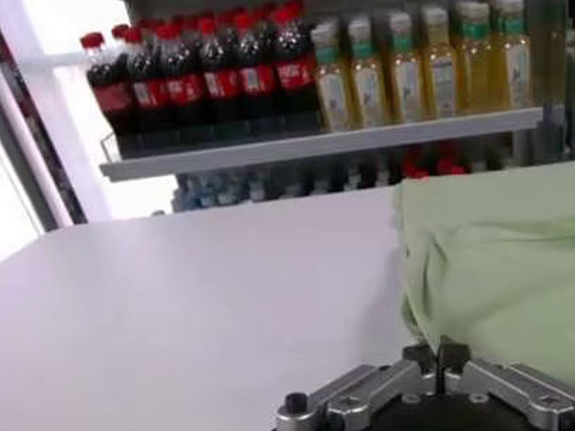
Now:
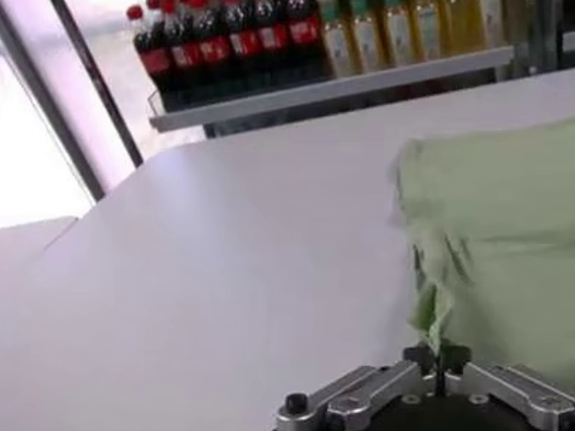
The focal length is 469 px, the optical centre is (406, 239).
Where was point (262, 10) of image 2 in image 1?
[246, 47]
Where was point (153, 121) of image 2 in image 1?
[105, 168]
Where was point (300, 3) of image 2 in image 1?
[292, 42]
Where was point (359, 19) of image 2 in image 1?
[361, 64]
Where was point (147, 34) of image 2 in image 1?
[105, 66]
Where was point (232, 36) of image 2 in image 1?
[207, 74]
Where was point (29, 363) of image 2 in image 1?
out of view
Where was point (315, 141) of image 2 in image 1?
[276, 242]
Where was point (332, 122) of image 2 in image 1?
[308, 210]
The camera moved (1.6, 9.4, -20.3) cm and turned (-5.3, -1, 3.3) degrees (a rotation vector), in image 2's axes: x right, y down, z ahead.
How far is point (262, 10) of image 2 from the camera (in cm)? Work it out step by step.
In image 1: (246, 47)
Lens distortion: small
Corrected for the turn = (246, 47) rotated by (5.3, 1, -3.3) degrees = (236, 5)
Shift in x = 236 - 262 = -26 px
Pixels from centre = 236 - 406 = -170 px
Depth = (focal length * move right - pixels from centre * move ahead) / shift = (469 * 1.6 - (-170) * (-20.3)) / (-26) = (750.4 - 3451) / (-26) = -2700.6 / (-26) = 103.9 cm
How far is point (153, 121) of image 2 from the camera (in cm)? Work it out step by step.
In image 1: (105, 168)
Lens distortion: small
Corrected for the turn = (105, 168) rotated by (5.3, 1, -3.3) degrees = (107, 141)
Shift in x = 107 - 153 = -46 px
Pixels from centre = 107 - 406 = -299 px
Depth = (focal length * move right - pixels from centre * move ahead) / shift = (469 * 1.6 - (-299) * (-20.3)) / (-46) = (750.4 - 6069.7) / (-46) = -5319.3 / (-46) = 115.6 cm
